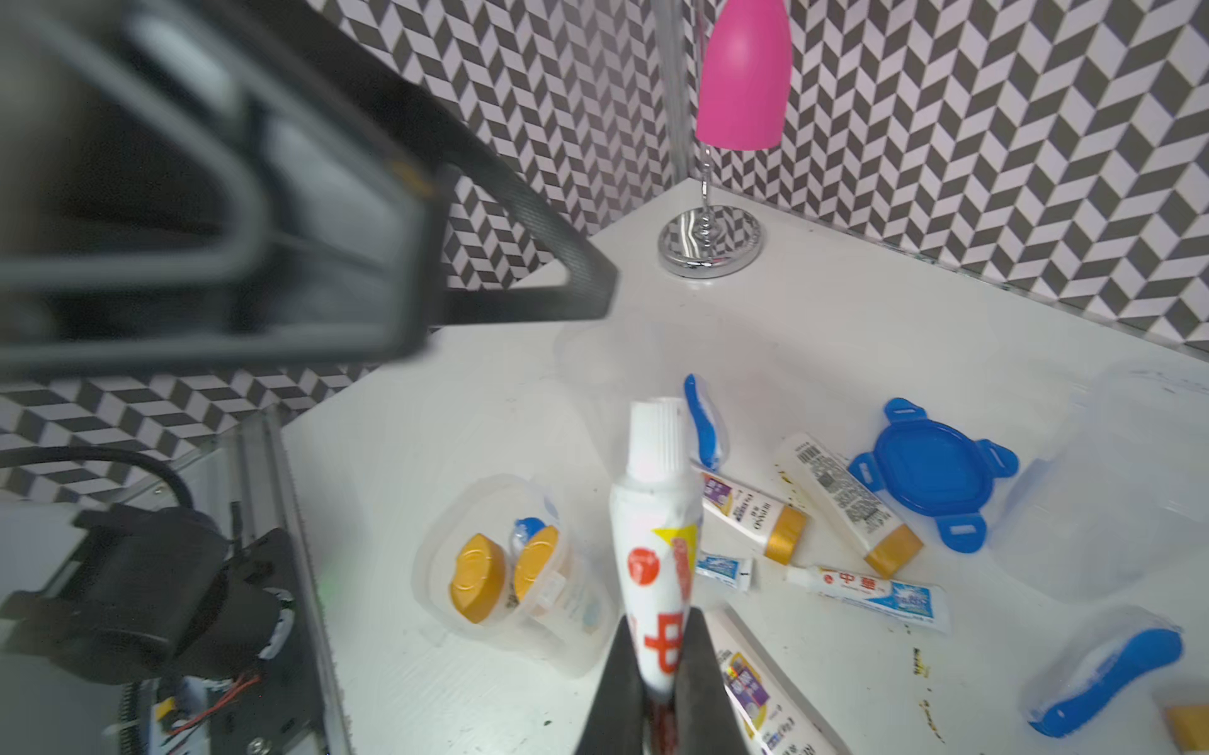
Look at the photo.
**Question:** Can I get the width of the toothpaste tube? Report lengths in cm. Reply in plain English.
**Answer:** Approximately 1.4 cm.

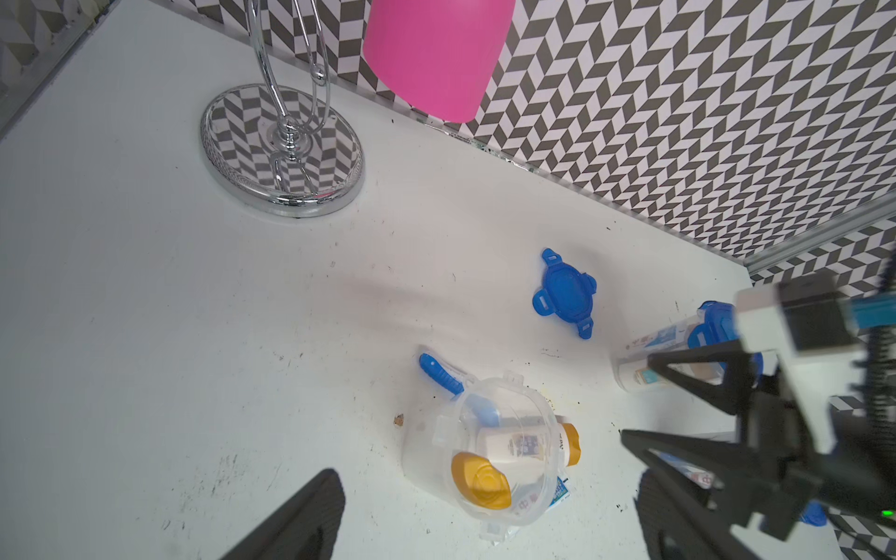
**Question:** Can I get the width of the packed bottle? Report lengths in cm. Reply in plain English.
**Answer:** Approximately 2.5 cm.

